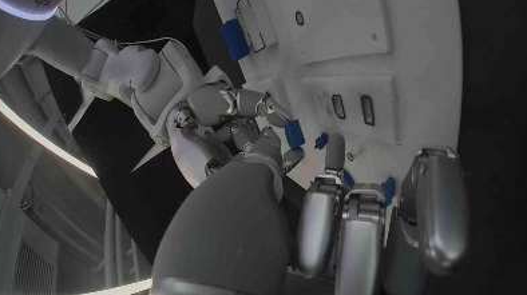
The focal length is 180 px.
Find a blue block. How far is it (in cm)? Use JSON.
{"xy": [233, 36], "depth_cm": 26.3}
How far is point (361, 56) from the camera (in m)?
0.13
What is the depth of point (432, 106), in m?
0.10
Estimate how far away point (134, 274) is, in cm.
223.1
